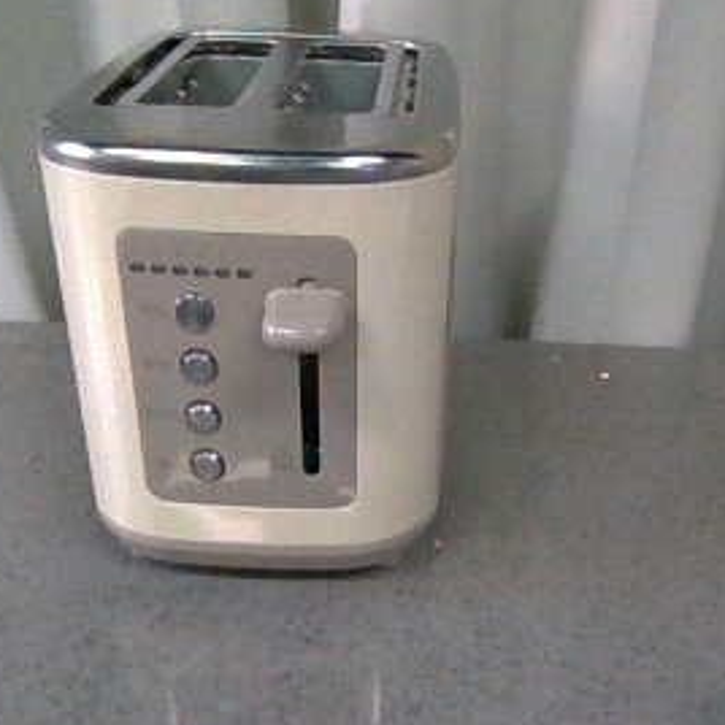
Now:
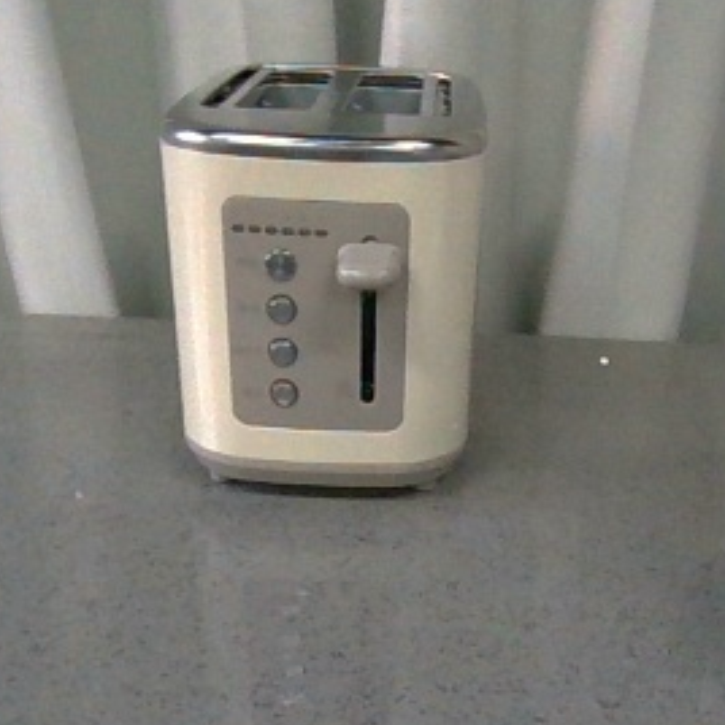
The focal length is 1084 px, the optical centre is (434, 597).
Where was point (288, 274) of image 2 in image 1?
[204, 324]
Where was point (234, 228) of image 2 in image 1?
[133, 268]
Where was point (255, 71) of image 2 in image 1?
[181, 41]
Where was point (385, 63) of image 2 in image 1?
[343, 26]
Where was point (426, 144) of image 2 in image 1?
[377, 159]
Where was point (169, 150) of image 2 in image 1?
[49, 167]
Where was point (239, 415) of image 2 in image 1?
[154, 489]
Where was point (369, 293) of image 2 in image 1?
[306, 353]
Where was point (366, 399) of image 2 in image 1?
[310, 470]
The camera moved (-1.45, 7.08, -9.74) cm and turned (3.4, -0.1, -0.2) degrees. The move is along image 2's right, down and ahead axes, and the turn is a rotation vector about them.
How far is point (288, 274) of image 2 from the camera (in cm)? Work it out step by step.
In image 1: (204, 324)
Lens distortion: small
With the camera's turn undone = (204, 324) rotated by (-3.4, 0.1, 0.2) degrees = (210, 391)
Shift in y = 391 - 274 = 117 px
Pixels from centre = 391 - 597 = -206 px
Depth = (focal length · move down - pixels from centre · move ahead) / shift = (1084 · 7.08 - (-206) · (-9.74)) / 117 = (7674.72 - 2006.44) / 117 = 5668.28 / 117 = 48.4 cm
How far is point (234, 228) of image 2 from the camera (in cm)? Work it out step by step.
In image 1: (133, 268)
Lens distortion: small
With the camera's turn undone = (133, 268) rotated by (-3.4, 0.1, 0.2) degrees = (141, 336)
Shift in y = 336 - 228 = 108 px
Pixels from centre = 336 - 597 = -261 px
Depth = (focal length · move down - pixels from centre · move ahead) / shift = (1084 · 7.08 - (-261) · (-9.74)) / 108 = (7674.72 - 2542.14) / 108 = 5132.58 / 108 = 47.5 cm
